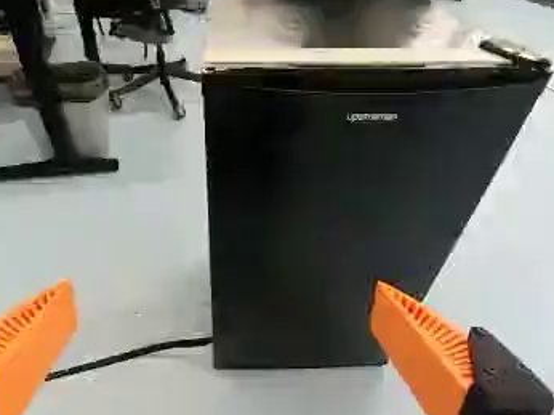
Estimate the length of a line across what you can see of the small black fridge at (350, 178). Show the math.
Actual size ~ 45.2 cm
Endpoints: (207, 184), (495, 172)
Size in pixels = sqrt((495 - 207)**2 + (184 - 172)**2) = 288 px
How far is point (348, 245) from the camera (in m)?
0.694
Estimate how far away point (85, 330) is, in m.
1.021
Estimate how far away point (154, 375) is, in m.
0.934
